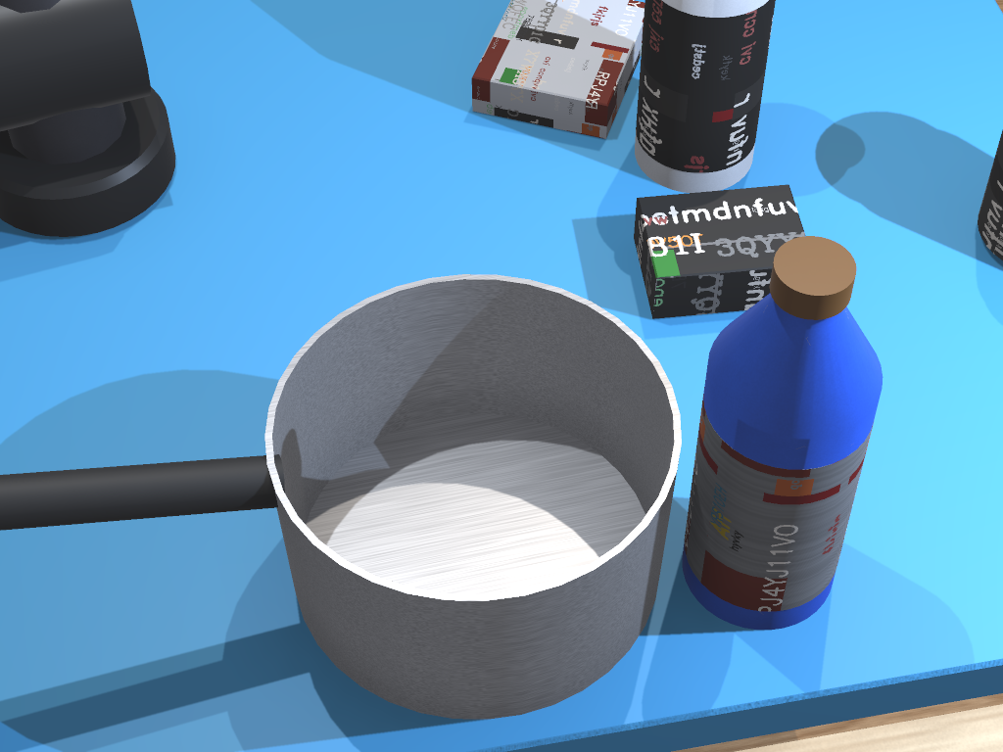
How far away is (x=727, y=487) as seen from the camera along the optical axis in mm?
701

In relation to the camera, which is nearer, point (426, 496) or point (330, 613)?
point (330, 613)

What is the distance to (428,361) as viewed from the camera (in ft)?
2.642

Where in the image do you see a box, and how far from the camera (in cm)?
(560, 63), 97.0 cm

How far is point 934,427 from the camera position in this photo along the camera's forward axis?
0.836 meters

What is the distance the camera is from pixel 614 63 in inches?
38.20

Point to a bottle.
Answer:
(781,444)

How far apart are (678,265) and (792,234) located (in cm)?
6.2

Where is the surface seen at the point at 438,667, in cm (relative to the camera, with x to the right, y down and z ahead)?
(-2.5, 11.7, 70.5)

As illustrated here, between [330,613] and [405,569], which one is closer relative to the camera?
[330,613]

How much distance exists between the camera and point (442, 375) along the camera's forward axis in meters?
0.814

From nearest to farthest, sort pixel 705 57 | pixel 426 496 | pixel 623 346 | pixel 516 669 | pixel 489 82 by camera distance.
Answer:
pixel 516 669
pixel 623 346
pixel 426 496
pixel 705 57
pixel 489 82

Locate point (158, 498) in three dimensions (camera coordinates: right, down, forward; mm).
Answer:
(-135, 48, 690)

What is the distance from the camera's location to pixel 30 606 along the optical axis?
77.4 cm

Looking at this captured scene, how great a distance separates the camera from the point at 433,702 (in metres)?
0.729

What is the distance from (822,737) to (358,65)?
0.609 meters

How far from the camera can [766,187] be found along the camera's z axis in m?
0.898

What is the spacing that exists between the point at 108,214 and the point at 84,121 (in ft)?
0.165

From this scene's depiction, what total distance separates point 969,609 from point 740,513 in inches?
5.32
